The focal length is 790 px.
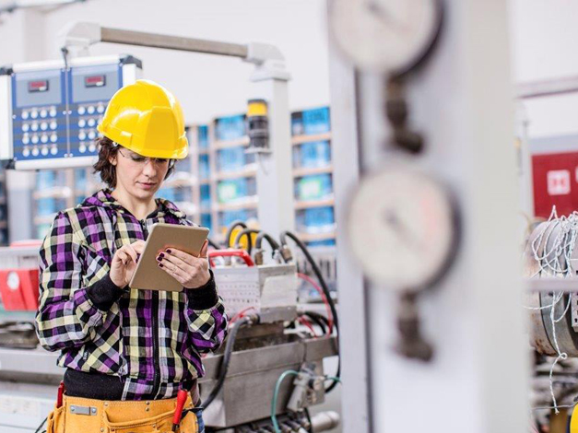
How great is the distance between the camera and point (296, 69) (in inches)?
363

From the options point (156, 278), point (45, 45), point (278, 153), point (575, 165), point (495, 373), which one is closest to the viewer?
point (495, 373)

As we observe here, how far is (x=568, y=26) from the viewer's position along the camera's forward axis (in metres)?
7.50

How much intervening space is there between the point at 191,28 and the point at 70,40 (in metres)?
7.18

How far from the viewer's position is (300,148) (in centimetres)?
838

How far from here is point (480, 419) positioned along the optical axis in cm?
69

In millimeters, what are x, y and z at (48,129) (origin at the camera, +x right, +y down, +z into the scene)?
(-958, -347, 3140)

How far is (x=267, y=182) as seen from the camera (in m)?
3.58

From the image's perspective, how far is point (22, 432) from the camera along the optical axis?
279 centimetres

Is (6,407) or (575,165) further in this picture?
(575,165)

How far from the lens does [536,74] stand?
301 inches

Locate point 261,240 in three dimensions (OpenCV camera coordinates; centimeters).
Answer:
(-11, 10, 316)

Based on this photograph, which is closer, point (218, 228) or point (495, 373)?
point (495, 373)

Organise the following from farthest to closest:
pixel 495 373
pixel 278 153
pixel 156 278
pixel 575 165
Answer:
pixel 575 165
pixel 278 153
pixel 156 278
pixel 495 373

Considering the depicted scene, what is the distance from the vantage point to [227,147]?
8717mm

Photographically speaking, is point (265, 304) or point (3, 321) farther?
point (3, 321)

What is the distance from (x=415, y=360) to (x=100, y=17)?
35.5 feet

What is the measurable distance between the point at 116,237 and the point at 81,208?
10cm

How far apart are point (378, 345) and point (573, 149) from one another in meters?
7.08

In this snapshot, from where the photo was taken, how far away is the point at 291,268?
9.84 feet

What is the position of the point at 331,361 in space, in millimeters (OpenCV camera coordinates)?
(215, 736, 4005)

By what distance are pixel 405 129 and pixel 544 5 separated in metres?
7.53

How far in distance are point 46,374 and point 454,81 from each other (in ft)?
8.00
